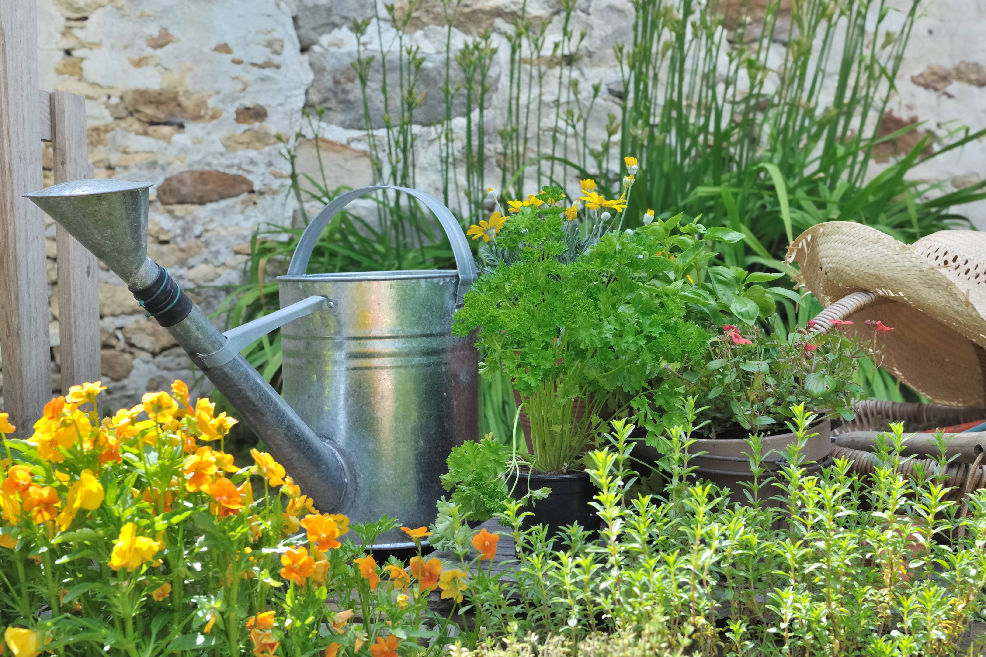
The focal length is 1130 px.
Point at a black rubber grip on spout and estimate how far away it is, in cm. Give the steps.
Pixel: (164, 299)
Edge pixels: (149, 285), (183, 318)
Apparent size = √((183 - 149)² + (318 - 285)²) = 47 px
Real size ≈ 4.4 cm
Depth = focal length · real size / apparent size = 1130 · 4.4 / 47 = 105.8 cm
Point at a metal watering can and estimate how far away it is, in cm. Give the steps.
Pixel: (332, 358)
Edge pixels: (48, 188), (455, 444)
Apparent size = √((455 - 48)² + (444 - 188)²) = 481 px
Real size ≈ 55.8 cm
Depth = focal length · real size / apparent size = 1130 · 55.8 / 481 = 131.1 cm
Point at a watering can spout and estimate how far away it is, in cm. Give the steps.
Pixel: (196, 334)
Edge pixels: (72, 183), (350, 499)
Apparent size = √((350 - 72)² + (499 - 183)²) = 421 px
Real size ≈ 40.2 cm
Depth = focal length · real size / apparent size = 1130 · 40.2 / 421 = 107.9 cm
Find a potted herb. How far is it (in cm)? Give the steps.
Pixel: (575, 340)
Edge pixels: (557, 526), (560, 192)
Apparent size = √((560 - 557)² + (526 - 192)²) = 334 px
Real size ≈ 32.6 cm
Depth = focal length · real size / apparent size = 1130 · 32.6 / 334 = 110.3 cm
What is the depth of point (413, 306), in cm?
131.7
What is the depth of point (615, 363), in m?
1.09
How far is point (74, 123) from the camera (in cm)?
142.9
